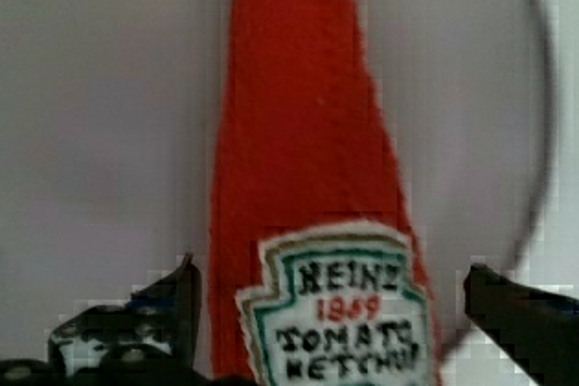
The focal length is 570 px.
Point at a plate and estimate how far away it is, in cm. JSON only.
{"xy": [35, 146], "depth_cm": 21.9}
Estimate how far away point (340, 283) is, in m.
0.17
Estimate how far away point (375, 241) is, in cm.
17.7
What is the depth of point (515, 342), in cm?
14.2
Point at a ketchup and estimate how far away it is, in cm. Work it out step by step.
Location: (311, 162)
Endpoints: (212, 181), (399, 181)
Size in pixels = 399 - 212 = 187 px
Physical size ~ 6.1 cm
Depth = focal length * physical size / size in pixels = 570 * 6.1 / 187 = 18.6 cm
